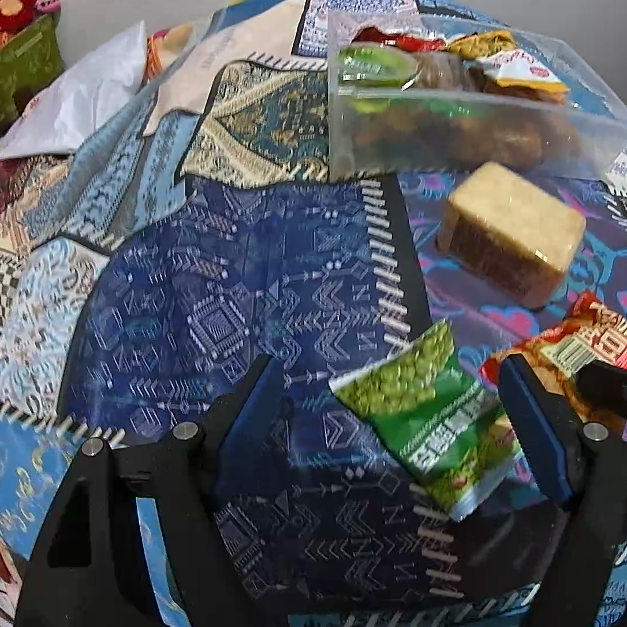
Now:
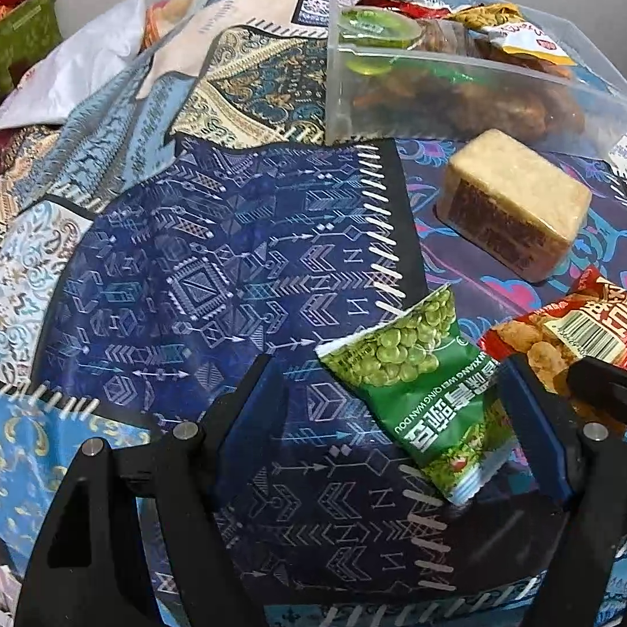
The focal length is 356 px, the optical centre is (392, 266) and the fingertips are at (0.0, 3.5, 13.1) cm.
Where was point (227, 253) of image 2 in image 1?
[242, 291]
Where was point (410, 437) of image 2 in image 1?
[414, 460]
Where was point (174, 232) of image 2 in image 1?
[190, 274]
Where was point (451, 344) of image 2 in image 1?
[446, 375]
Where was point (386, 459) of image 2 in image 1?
[397, 479]
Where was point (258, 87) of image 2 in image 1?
[262, 123]
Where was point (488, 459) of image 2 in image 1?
[486, 477]
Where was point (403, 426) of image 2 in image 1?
[407, 450]
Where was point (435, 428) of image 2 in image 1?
[436, 450]
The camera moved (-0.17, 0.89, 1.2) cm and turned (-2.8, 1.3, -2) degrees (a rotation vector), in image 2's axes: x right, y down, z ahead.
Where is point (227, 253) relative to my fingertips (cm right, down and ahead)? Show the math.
Match in image 1: (242, 291)
Lens distortion: too large to triangulate
Depth: about 16.7 cm
Right of the camera: about -8.4 cm
Down from the camera: about -0.7 cm
Offset = (right, down, depth) - fingertips = (-8.4, -0.7, 16.7) - (0.0, 3.5, 13.1) = (-8.4, -4.2, 3.6) cm
Is that point where the fingertips would close? no
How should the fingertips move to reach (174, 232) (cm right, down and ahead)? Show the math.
Match in image 1: (190, 274)
Lens distortion: too large to triangulate
Depth: about 15.9 cm
Right of the camera: about -11.3 cm
Down from the camera: about -1.8 cm
Offset = (right, down, depth) - fingertips = (-11.3, -1.8, 15.9) - (0.0, 3.5, 13.1) = (-11.3, -5.3, 2.8) cm
Is that point where the fingertips would close? no
